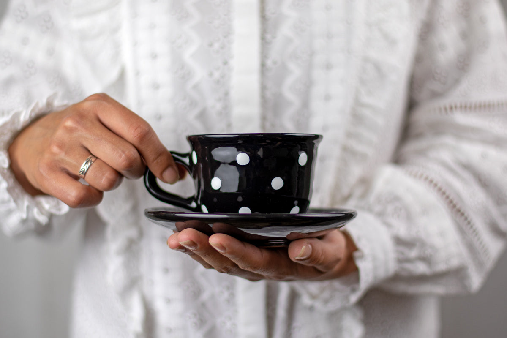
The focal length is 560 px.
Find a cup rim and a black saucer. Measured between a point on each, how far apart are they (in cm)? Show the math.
Cup rim: pixel (256, 134), depth ≈ 39.7 cm
Black saucer: pixel (255, 224), depth ≈ 35.2 cm
Difference across the image ≈ 5.9 cm
Depth difference = 39.7 − 35.2 = 4.5 cm
Distance = √(difference across the image² + depth difference²) = √(5.9² + 4.5²) = 7.4 cm
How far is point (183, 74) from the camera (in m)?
0.570
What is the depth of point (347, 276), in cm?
54.6
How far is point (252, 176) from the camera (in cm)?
40.7
